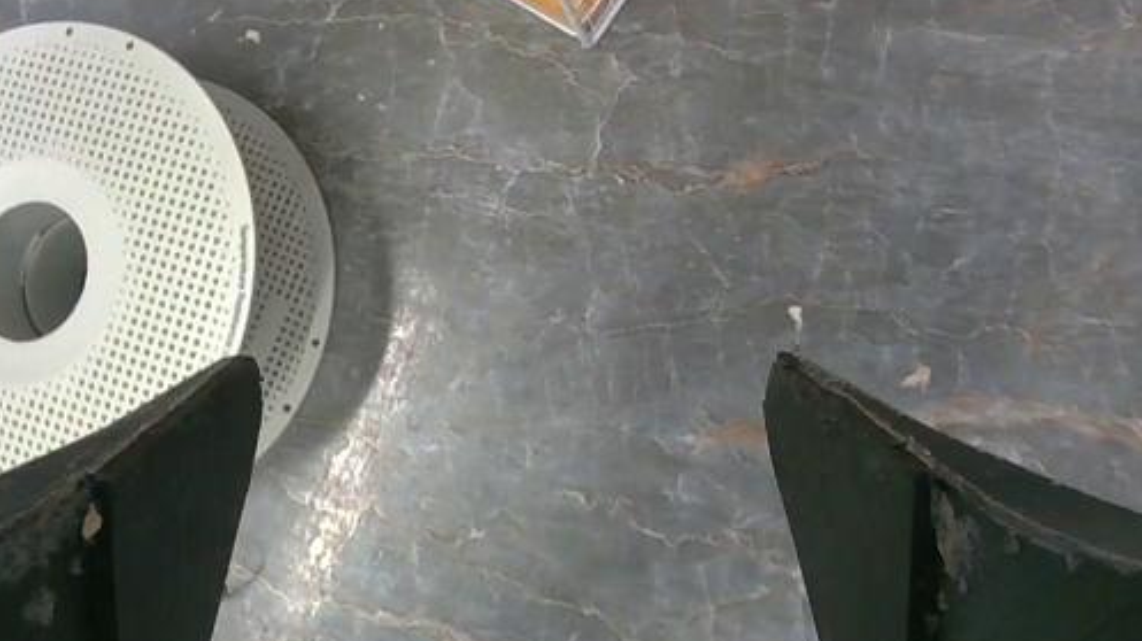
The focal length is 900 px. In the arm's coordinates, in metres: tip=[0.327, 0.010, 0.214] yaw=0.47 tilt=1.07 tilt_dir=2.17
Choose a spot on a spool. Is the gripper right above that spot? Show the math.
Spool: pixel (74, 224)
Spot straight below the gripper: (641, 405)
Gap right in the picture ≈ -0.228 m
Gap up in the picture ≈ 0.079 m
Picture right, in the arm's axes = (cos(yaw), sin(yaw)) = (cos(0.47), sin(0.47)) = (0.892, 0.453)
Picture up, in the arm's axes = (-sin(yaw), cos(yaw)) = (-0.453, 0.892)
Move = gap right × picture right + gap up × picture up = -0.228 × (0.892, 0.453) + 0.079 × (-0.453, 0.892) = (-0.239, -0.033) m
Target = tip + move = (0.327, 0.010) + (-0.239, -0.033) = (0.088, -0.023) m
Distance to move = √((-0.239)² + (-0.033)²) = 0.241 m
Lined up (within 0.02 m)? 0.241 ≥ 0.02, so no
